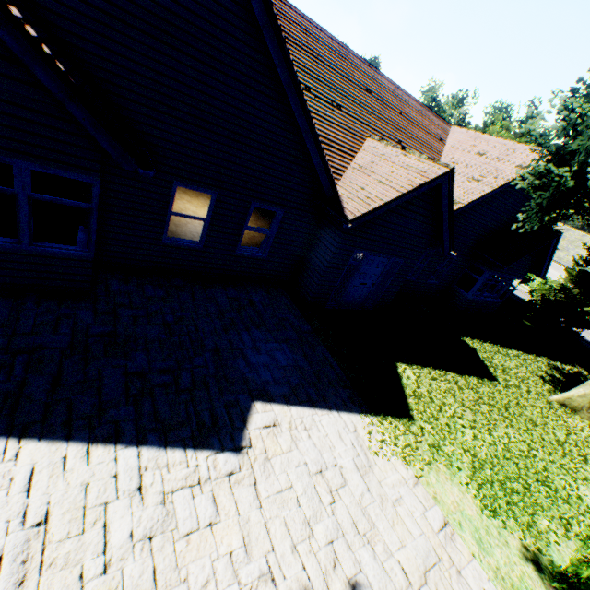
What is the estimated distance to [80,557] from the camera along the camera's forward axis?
10.5 feet

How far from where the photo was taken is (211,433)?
16.1 feet

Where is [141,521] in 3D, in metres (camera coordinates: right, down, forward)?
(-1.89, 2.79, 3.64)

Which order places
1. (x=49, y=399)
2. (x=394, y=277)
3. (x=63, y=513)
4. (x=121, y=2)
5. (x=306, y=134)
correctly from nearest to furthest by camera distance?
(x=63, y=513)
(x=49, y=399)
(x=121, y=2)
(x=306, y=134)
(x=394, y=277)

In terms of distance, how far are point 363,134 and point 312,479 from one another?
34.9 feet

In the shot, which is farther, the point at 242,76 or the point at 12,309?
the point at 242,76

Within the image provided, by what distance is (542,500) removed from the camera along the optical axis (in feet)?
21.7

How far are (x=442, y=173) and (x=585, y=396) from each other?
387 inches

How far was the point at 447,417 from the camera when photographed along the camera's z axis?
25.4 ft

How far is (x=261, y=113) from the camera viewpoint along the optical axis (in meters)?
6.80

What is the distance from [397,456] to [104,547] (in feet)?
16.5

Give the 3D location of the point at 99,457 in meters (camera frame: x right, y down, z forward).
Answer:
(-2.67, 2.21, 4.02)

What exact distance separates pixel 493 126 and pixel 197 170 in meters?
22.3

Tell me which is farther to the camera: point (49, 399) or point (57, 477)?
point (49, 399)

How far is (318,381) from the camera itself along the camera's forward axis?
698 cm

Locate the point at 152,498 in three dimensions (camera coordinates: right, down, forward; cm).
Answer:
(-187, 267, 388)

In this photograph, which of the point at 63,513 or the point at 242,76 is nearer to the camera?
the point at 63,513

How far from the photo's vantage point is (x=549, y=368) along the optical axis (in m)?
13.9

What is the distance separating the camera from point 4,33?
11.5ft

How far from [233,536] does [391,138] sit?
1296 cm

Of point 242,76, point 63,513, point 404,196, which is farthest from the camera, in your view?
point 404,196

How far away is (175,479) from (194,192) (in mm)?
13896

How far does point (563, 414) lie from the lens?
10.5 metres
